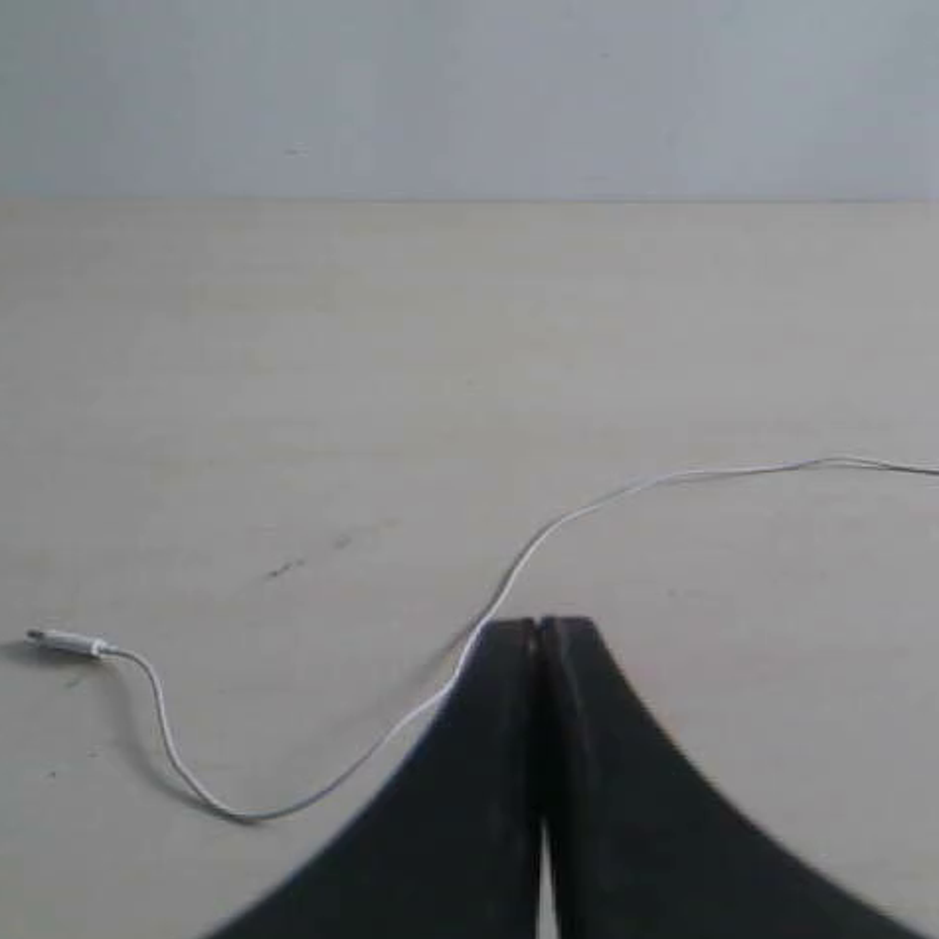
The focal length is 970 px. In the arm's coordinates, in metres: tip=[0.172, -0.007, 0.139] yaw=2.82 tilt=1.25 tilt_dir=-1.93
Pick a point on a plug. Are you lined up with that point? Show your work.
Plug: pixel (66, 641)
Spot straight below the gripper: below the image
Offset right in the image ≈ -0.142 m
Offset up in the image ≈ 0.145 m
Image right, in the arm's axes = (cos(yaw), sin(yaw)) = (cos(2.82), sin(2.82)) = (-0.949, 0.316)
Image up, in the arm's axes = (-sin(yaw), cos(yaw)) = (-0.316, -0.949)
Move = offset right · image right + offset up · image up = -0.142 · (-0.949, 0.316) + 0.145 · (-0.316, -0.949) = (0.089, -0.182) m
New position = tip + move = (0.172, -0.007) + (0.089, -0.182) = (0.261, -0.189) m
Length of the move = √(0.089² + (-0.182)²) = 0.203 m
Lined up (within 0.02 m)? 0.203 ≥ 0.02, so no
